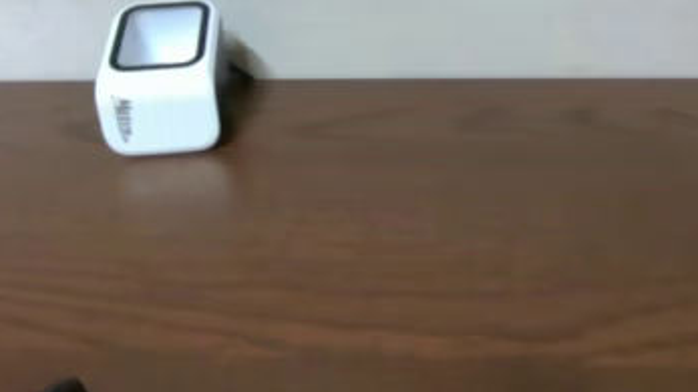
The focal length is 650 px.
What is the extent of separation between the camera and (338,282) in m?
0.378

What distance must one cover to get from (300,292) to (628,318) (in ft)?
0.584

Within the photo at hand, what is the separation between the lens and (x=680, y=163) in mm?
454

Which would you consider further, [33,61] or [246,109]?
[33,61]

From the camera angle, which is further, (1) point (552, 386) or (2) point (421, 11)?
(2) point (421, 11)

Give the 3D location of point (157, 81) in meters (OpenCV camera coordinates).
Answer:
(-0.139, -0.085, 0.492)

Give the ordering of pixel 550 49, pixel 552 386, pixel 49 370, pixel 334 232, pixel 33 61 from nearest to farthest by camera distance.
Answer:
pixel 552 386 < pixel 49 370 < pixel 334 232 < pixel 550 49 < pixel 33 61

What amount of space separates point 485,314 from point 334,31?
328mm

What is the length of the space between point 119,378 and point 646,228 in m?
0.312

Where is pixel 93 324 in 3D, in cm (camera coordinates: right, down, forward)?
(-13.6, 6.9, 36.5)

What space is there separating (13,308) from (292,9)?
329 mm

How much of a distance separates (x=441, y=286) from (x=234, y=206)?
162 mm

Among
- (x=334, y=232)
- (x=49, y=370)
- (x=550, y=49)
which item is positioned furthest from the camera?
(x=550, y=49)

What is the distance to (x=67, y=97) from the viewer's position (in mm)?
635

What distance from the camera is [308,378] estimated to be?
319 millimetres

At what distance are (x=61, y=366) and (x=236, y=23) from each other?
0.351 meters

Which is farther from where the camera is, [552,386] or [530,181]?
[530,181]

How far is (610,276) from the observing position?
35.9 centimetres

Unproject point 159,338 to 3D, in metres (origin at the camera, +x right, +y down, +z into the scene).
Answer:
(-0.097, 0.074, 0.352)

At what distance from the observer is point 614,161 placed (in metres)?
0.462

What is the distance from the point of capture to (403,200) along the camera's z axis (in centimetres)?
44.4

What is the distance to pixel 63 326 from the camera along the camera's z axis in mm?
366

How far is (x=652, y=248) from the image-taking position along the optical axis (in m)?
0.376
